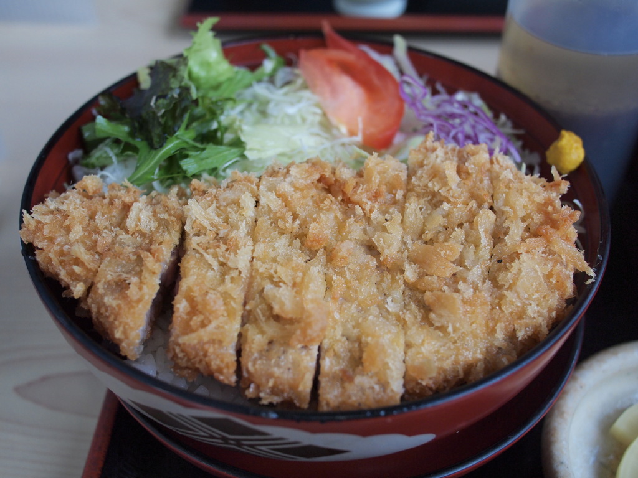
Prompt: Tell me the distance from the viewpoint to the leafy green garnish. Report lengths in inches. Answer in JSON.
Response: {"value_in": 10.4}

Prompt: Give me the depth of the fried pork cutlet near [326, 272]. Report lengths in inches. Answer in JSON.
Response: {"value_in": 8.2}

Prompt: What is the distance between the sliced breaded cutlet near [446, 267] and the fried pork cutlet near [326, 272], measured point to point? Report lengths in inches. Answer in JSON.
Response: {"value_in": 1.4}

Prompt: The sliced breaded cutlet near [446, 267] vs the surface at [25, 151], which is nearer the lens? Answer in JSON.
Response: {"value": "sliced breaded cutlet near [446, 267]"}

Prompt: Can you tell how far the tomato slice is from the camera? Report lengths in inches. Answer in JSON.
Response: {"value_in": 11.5}

